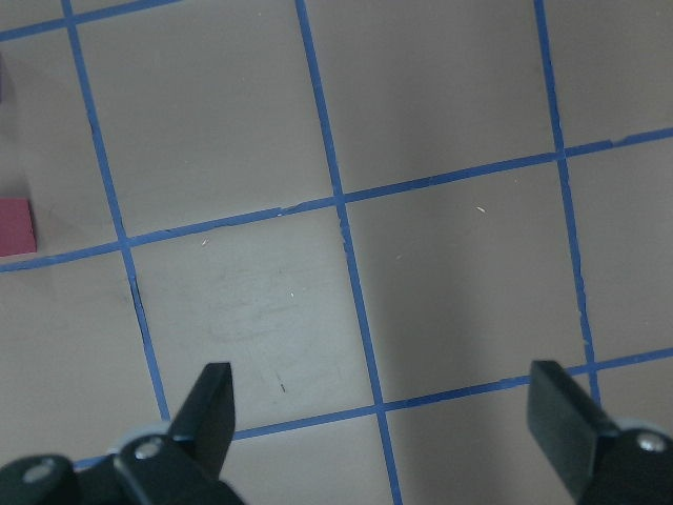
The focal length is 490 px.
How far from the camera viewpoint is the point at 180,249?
1.766ft

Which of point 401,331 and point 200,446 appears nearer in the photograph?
point 200,446

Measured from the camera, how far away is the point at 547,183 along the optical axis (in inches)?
20.91

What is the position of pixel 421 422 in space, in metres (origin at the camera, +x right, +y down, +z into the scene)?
(0.092, 0.189, 0.548)

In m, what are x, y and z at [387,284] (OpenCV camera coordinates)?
(0.053, 0.033, 0.538)

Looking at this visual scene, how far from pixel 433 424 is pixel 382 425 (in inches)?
2.27

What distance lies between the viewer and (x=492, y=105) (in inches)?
20.70

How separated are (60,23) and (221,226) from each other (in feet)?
0.903

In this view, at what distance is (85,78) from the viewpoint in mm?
525

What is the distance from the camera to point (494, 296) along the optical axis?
53.7cm

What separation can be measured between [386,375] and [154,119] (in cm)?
37.9

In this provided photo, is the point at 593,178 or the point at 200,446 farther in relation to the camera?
the point at 593,178

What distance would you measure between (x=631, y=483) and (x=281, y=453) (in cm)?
51.2

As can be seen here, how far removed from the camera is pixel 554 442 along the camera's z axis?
0.406 ft

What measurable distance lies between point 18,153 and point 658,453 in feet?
2.031

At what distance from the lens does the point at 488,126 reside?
0.527m

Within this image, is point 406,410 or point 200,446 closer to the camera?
point 200,446

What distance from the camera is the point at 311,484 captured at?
555 mm

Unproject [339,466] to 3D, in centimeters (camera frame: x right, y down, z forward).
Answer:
(0.0, 24.1, 55.3)

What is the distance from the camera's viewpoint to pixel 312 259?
21.18 inches

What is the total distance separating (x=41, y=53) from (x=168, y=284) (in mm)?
284
